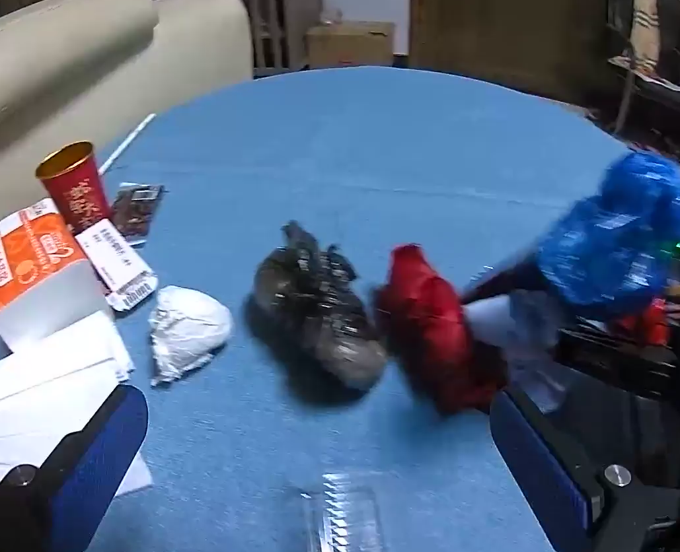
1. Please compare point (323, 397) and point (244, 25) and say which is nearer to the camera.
Point (323, 397) sits closer.
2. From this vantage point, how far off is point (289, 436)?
Approximately 22.7 centimeters.
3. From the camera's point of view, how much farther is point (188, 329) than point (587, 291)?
Close to 8.5 centimeters.
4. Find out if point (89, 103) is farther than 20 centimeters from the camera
Yes.
